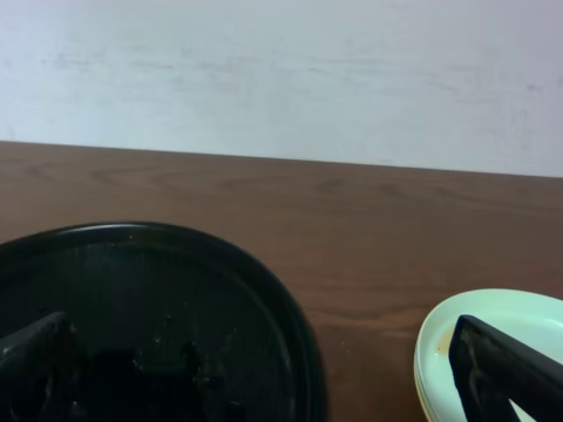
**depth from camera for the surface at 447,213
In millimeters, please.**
~486 mm

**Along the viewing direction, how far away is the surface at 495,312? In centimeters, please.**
~31.4 cm

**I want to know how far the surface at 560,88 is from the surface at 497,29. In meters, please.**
~0.125 m

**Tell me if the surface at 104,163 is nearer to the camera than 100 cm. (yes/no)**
Yes

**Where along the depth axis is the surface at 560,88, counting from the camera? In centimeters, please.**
~53.5 cm

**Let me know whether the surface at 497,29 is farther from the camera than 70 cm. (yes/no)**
No

